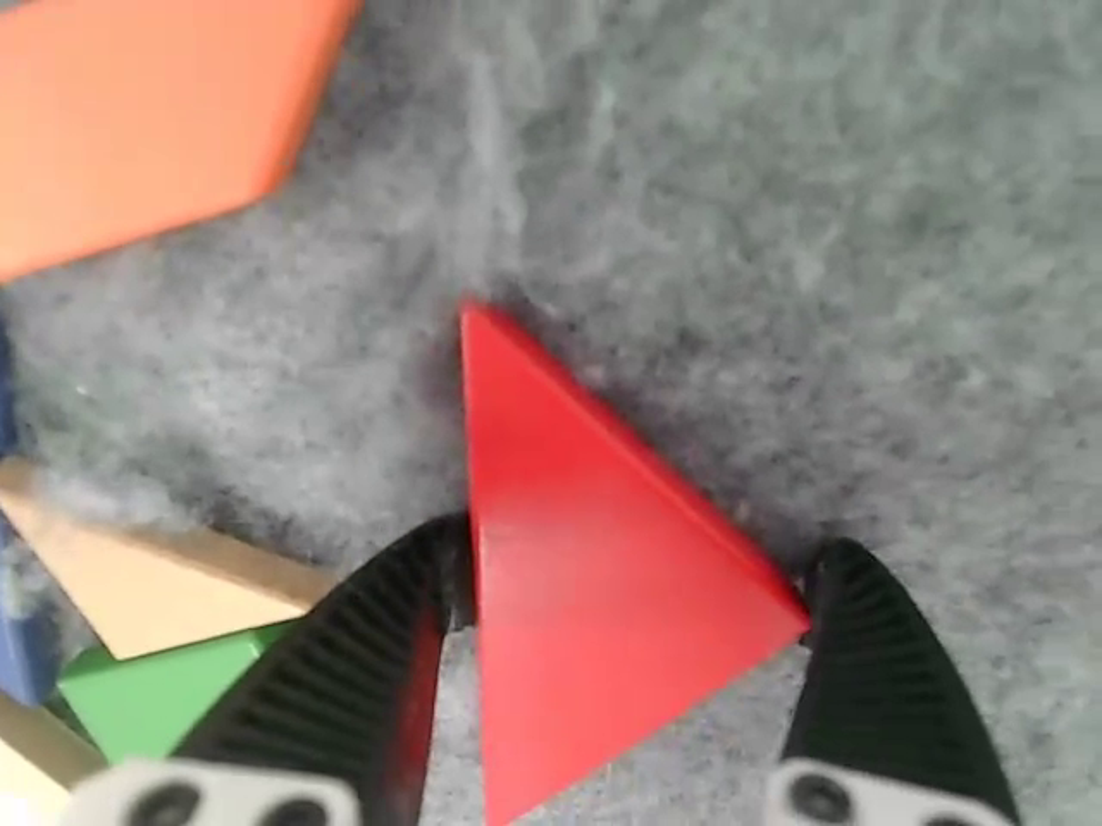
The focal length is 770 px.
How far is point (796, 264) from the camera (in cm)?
9.8
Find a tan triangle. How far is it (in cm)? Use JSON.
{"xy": [155, 592], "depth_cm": 11.5}
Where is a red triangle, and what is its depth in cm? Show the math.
Pixel: (625, 603)
Endpoints: (477, 565), (757, 551)
Size in pixels = √((757 - 477)² + (565 - 551)²) = 280 px
Real size ≈ 4.0 cm
Depth = focal length × real size / size in pixels = 770 × 4.0 / 280 = 11.0 cm
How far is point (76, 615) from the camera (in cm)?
12.6
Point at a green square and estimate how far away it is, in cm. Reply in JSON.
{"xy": [140, 704], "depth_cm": 12.4}
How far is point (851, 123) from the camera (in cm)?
9.1
